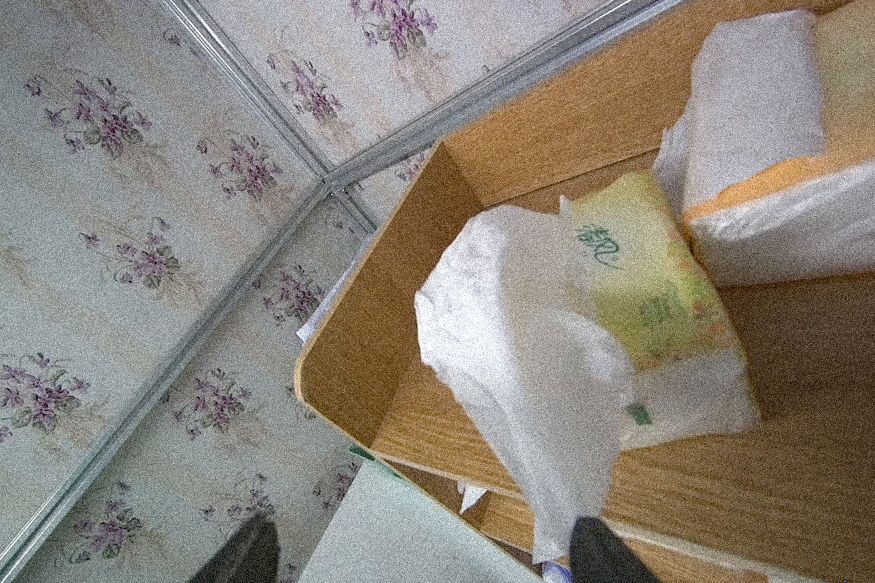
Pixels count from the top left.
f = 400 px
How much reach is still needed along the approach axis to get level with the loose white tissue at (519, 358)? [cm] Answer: 3.1
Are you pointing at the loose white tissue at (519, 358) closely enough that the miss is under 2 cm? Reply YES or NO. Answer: NO
